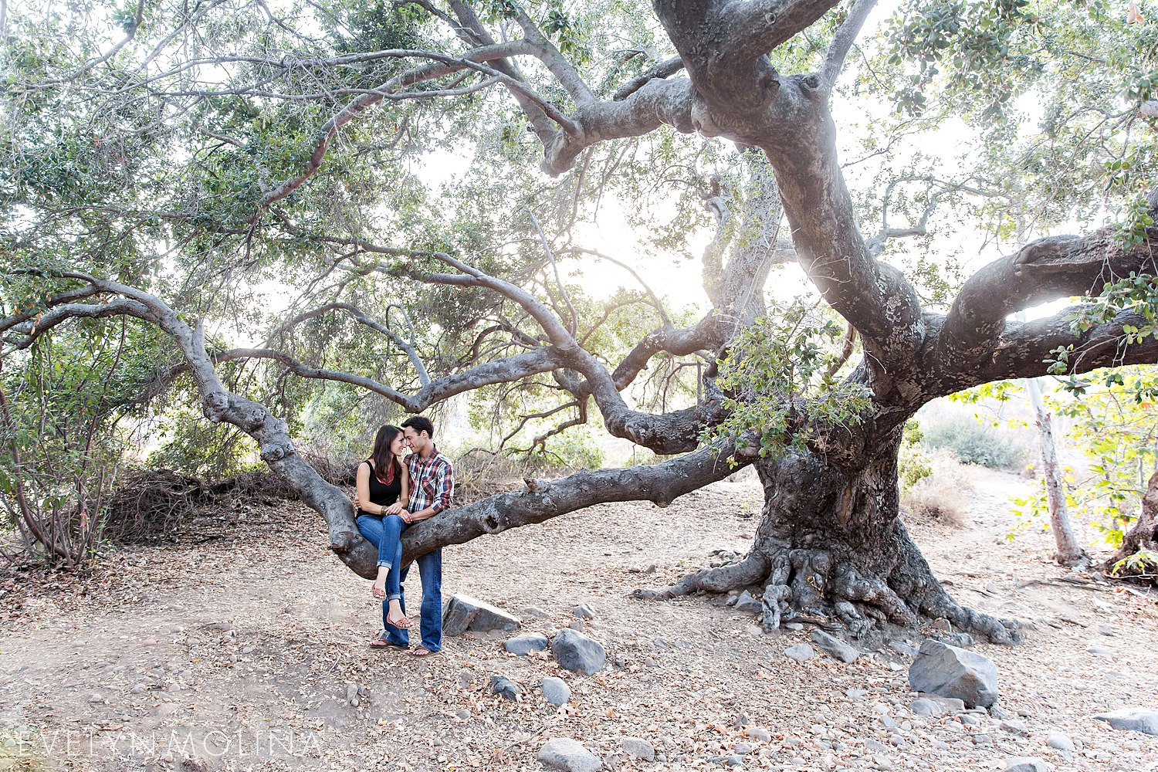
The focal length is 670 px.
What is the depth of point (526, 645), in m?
4.23
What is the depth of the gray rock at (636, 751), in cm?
316.2
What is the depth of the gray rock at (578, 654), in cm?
407.8
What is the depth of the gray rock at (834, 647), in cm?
455.9
